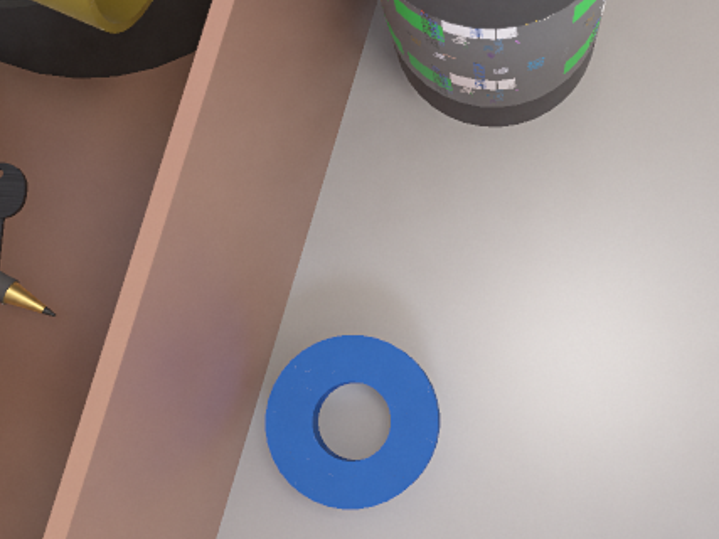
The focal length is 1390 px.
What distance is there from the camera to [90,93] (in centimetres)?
61.1

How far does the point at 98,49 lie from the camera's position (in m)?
0.565

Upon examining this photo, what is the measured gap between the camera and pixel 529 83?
1.715 ft

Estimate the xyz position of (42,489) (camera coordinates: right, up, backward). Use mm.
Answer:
(-131, -91, -596)

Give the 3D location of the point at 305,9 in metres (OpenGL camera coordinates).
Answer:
(-0.018, 0.088, -0.472)

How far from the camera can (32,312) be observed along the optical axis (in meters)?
0.604

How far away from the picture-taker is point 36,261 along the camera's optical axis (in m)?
0.606

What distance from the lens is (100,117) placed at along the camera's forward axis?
2.000 ft

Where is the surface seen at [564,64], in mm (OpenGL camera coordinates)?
(78, 78, -523)

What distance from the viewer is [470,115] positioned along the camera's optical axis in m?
0.577

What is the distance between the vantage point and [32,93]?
614mm

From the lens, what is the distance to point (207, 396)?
49.5 cm
